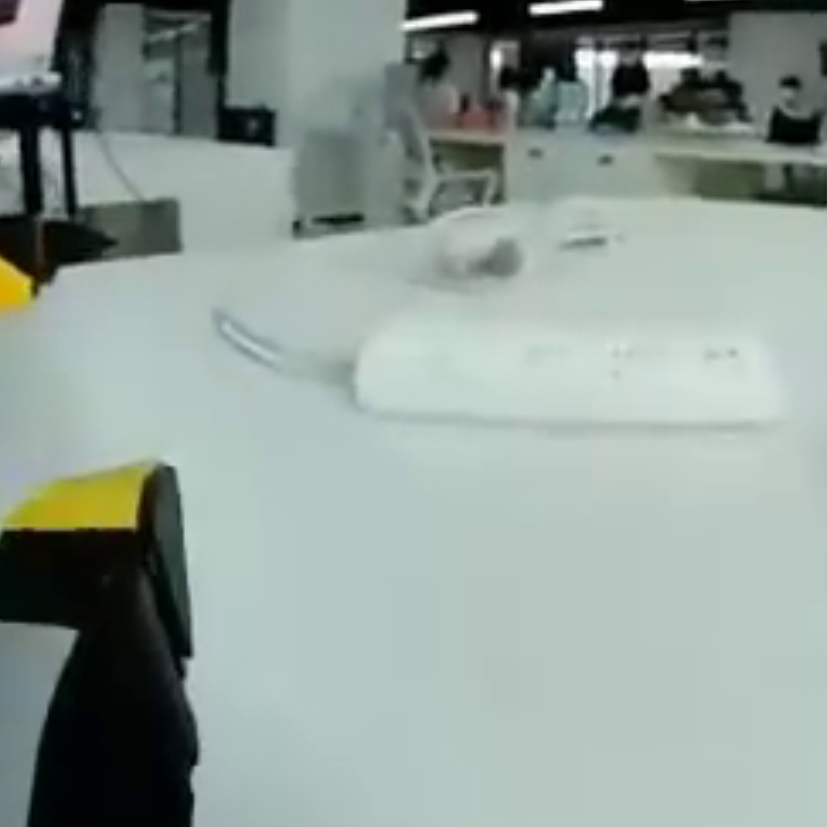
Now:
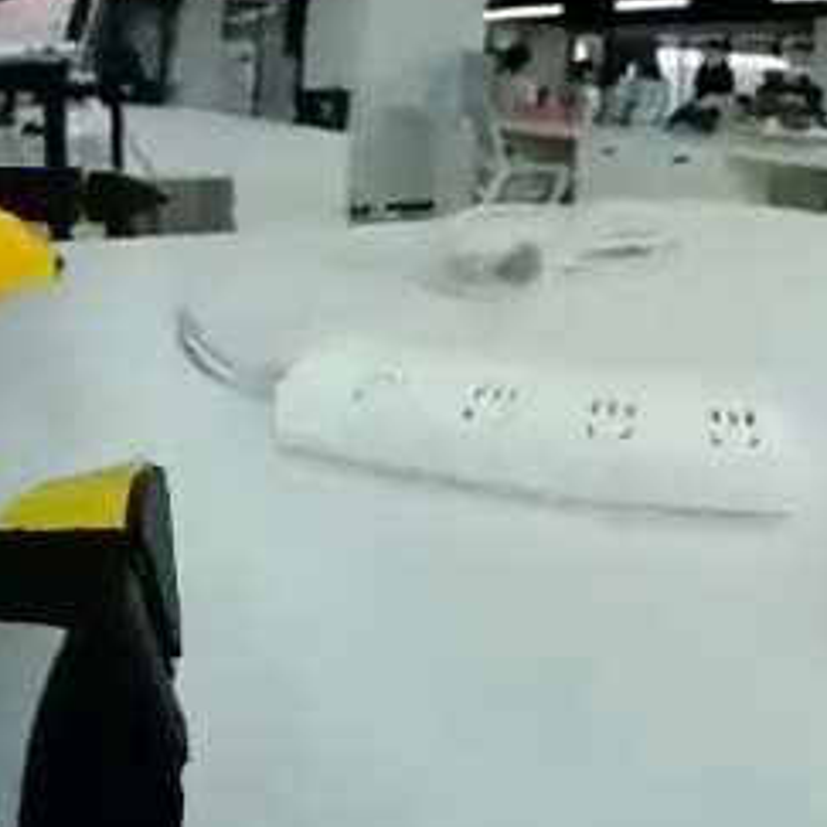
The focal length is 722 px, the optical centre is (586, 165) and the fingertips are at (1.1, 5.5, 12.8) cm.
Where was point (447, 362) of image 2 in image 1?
[488, 338]
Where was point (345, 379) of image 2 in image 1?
[412, 357]
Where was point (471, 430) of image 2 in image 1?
[521, 384]
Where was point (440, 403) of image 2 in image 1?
[485, 371]
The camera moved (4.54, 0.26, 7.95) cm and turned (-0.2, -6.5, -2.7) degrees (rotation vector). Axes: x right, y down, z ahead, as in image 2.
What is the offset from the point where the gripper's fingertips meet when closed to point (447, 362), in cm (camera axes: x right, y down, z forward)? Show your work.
In image 1: (488, 338)
Lens distortion: small
Without the rotation = (488, 338) rotated by (0.2, 6.5, 2.7) degrees = (563, 331)
Parallax in x = 563 - 447 = 116 px
Pixels from centre = 563 - 586 = -23 px
Depth = (focal length × move right - pixels from centre × move ahead) / parallax = (722 × 4.54 - (-23) × 7.95) / 116 = (3277.88 - (-182.85)) / 116 = 3460.73 / 116 = 29.8 cm
Right of the camera ≈ -6.0 cm
Down from the camera ≈ 8.5 cm
From the fingertips = (right, down, depth) - fingertips = (-6.0, 8.5, 29.8) - (1.1, 5.5, 12.8) = (-7.1, 3.0, 17.0) cm
Would closing now pinch that exact spot? no
